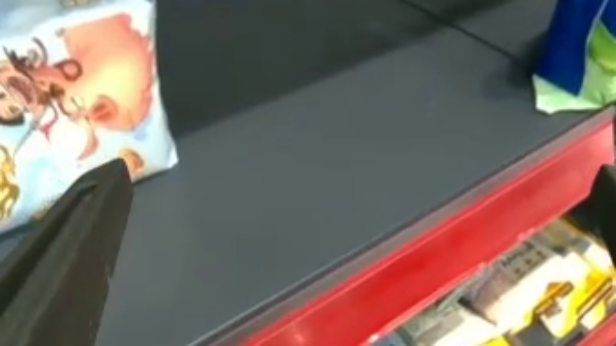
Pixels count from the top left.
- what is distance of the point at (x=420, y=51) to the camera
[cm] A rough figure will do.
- The range from the camera to the point at (x=420, y=51) is 44 cm.
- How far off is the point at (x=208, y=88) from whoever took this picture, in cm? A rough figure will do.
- Relative to the camera, the point at (x=208, y=88) sits at a depth of 41 cm.
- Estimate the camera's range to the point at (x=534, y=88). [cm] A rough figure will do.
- Looking through the camera, the point at (x=534, y=88) is about 39 cm away.
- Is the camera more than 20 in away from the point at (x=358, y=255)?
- no
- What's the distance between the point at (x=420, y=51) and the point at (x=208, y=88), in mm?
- The real-world distance between the point at (x=420, y=51) and the point at (x=208, y=88) is approximately 154 mm.
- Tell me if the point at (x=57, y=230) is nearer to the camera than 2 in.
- no
